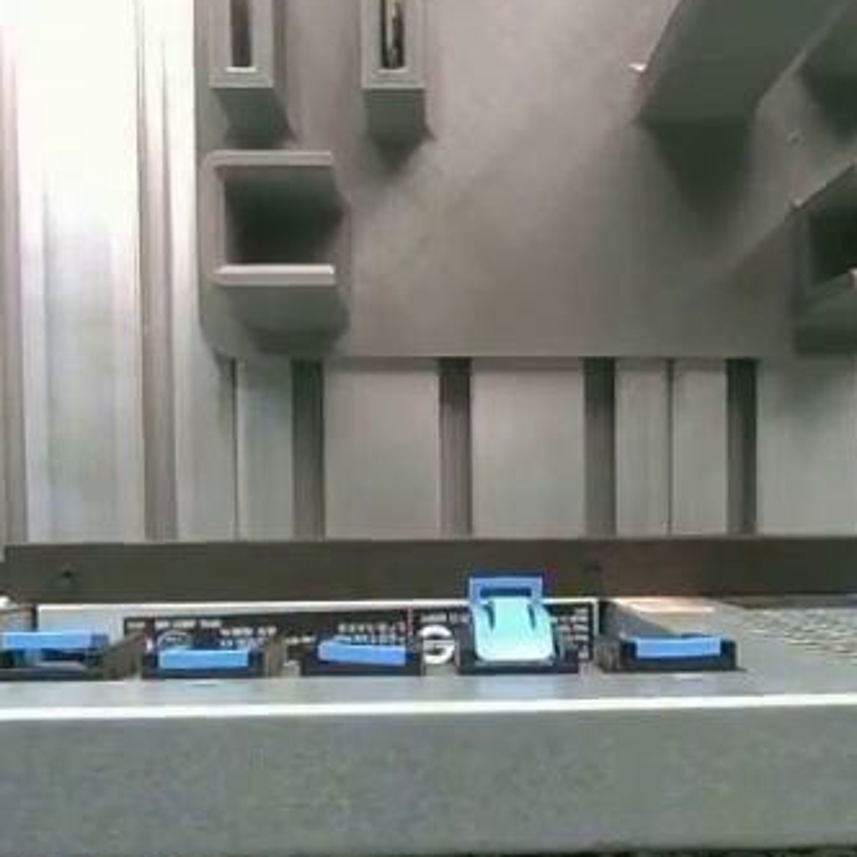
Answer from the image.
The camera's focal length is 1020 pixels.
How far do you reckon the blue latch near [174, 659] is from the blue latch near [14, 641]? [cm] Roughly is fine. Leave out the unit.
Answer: 2
